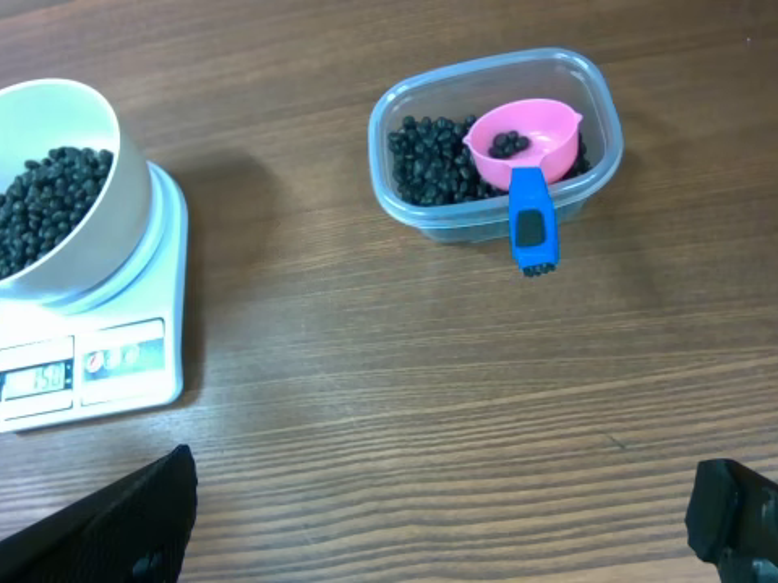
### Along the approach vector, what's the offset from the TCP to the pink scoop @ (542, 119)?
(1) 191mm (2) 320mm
(2)

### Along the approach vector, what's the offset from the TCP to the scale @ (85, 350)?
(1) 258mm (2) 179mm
(1)

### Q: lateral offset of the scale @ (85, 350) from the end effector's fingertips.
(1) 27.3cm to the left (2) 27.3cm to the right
(1)

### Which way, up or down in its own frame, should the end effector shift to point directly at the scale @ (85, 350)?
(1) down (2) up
(1)

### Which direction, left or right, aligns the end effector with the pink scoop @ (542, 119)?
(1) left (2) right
(2)

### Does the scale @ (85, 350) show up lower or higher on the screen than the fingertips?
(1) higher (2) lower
(1)

